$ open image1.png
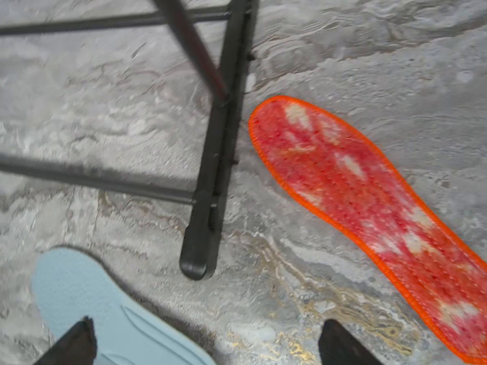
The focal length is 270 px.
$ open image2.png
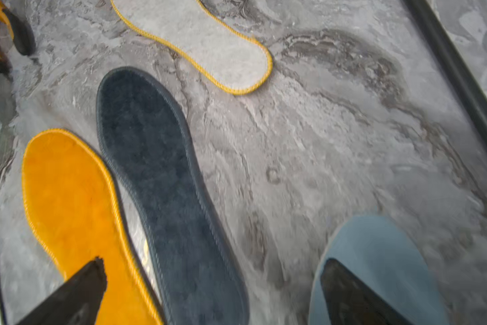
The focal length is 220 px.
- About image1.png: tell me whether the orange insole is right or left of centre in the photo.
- Right
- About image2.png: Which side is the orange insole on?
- Left
